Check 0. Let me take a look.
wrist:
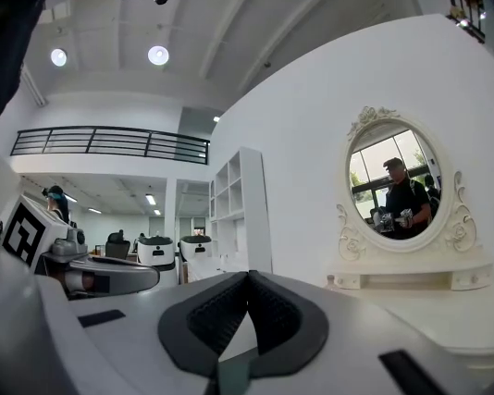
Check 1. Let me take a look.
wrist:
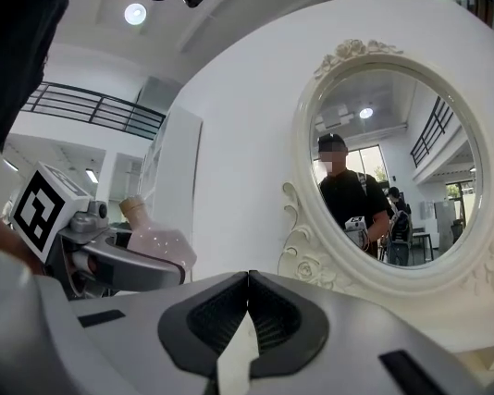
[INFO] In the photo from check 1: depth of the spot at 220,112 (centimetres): 83.0
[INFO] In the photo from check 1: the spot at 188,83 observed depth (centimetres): 194.0
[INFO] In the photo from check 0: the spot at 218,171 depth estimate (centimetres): 175.6
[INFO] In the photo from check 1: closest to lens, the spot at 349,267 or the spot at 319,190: spot at 349,267
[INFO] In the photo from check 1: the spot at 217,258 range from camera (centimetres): 61.0
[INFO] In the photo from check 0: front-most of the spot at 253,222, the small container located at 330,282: small container located at 330,282
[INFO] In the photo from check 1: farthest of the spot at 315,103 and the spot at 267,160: spot at 267,160
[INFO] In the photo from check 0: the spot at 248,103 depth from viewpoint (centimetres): 179.9
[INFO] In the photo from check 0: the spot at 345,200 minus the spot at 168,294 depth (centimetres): 56.5
